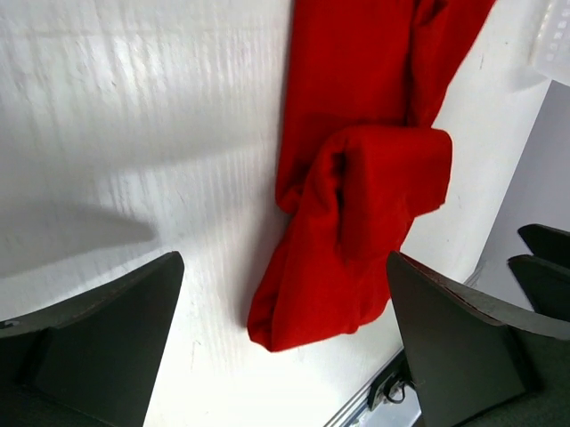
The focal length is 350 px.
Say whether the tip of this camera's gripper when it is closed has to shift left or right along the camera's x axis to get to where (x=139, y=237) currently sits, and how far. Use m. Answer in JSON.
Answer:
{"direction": "left", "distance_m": 0.055}

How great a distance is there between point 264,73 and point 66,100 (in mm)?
81

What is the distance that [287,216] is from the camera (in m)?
0.211

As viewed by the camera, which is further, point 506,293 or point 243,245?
point 506,293

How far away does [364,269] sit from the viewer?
21.5cm

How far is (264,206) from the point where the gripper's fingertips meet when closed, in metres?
0.051

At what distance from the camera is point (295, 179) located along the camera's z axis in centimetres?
18.9

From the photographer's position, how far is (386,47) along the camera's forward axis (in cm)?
19.1

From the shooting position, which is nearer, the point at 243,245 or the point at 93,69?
the point at 93,69

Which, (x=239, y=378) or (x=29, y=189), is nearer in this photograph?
(x=29, y=189)

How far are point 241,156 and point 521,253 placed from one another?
2.356 feet

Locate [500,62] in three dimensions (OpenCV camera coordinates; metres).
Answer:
(0.222, -0.147, 0.344)

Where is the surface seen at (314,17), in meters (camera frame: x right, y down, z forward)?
(0.019, -0.087, 0.158)

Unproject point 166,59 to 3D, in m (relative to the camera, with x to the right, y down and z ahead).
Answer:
(-0.039, -0.057, 0.132)

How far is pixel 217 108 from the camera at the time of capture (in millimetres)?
153

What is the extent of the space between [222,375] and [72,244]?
14.6 cm

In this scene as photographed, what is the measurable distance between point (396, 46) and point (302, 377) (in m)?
0.280

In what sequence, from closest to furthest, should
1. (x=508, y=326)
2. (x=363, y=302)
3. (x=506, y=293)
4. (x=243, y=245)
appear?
(x=508, y=326)
(x=243, y=245)
(x=363, y=302)
(x=506, y=293)

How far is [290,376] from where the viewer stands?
1.018ft

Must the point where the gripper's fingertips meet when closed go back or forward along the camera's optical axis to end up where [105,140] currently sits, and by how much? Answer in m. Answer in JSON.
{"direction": "back", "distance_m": 0.020}

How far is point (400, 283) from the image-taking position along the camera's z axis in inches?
5.27

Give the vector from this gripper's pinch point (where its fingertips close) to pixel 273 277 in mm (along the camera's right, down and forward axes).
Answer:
(2, 20, 59)

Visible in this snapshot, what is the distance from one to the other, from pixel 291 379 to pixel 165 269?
0.226 meters

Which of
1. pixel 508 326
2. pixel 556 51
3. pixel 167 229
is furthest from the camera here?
pixel 556 51

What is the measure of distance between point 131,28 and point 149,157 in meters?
0.045

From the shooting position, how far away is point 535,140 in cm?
59.1

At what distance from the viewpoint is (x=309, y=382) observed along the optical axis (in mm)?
342
